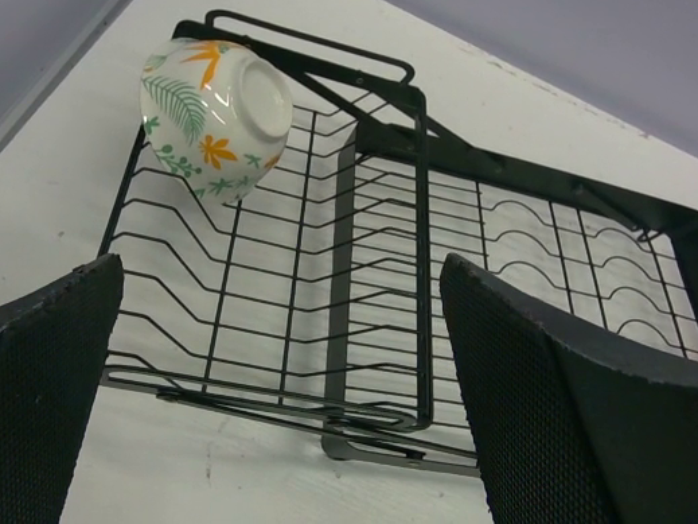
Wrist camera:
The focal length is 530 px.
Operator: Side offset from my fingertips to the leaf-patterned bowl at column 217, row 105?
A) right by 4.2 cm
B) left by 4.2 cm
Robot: B
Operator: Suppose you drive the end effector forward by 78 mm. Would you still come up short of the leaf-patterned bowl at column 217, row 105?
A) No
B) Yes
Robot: B
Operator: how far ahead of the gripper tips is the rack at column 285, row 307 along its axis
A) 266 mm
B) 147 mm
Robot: B
